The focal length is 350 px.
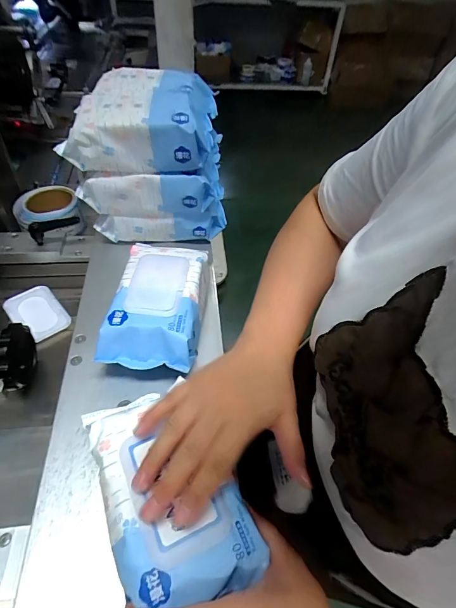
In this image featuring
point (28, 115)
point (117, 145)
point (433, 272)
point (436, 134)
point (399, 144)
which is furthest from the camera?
point (28, 115)

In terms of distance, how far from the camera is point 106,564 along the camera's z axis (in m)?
0.290

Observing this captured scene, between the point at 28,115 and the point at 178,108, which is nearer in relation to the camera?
the point at 178,108

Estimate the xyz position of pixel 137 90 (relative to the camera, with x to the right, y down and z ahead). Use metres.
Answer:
(-0.120, -0.283, 0.471)

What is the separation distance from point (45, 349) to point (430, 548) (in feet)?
1.511

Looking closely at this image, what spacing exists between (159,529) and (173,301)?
8.28 inches

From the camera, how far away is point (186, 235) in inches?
21.12

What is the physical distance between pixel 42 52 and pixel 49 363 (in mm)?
1291

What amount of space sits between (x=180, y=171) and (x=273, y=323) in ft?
0.793

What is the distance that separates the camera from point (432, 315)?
209 millimetres

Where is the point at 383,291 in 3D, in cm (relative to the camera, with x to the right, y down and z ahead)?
(10.3, -0.9, 23.5)

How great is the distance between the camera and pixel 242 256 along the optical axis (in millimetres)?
2176

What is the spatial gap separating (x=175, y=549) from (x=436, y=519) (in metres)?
0.164

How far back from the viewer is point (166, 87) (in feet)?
1.541

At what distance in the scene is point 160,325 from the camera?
366 mm

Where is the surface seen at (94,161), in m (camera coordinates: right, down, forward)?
(-0.162, -0.174, 0.431)

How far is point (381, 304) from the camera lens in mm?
234

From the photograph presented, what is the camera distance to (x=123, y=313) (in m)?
0.375

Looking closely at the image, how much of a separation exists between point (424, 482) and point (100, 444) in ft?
0.766

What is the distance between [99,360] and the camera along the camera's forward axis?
368 millimetres

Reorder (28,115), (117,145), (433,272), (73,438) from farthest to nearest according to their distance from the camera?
(28,115) > (117,145) > (73,438) > (433,272)

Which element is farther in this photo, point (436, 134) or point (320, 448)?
point (320, 448)
